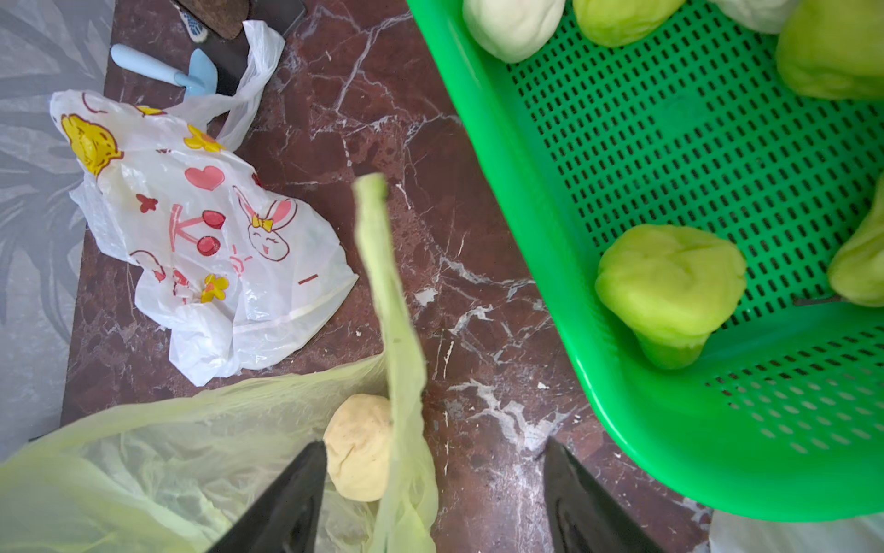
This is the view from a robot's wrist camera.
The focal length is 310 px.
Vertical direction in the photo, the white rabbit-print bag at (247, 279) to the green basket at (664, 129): up.
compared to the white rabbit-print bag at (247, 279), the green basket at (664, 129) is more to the right in this shot.
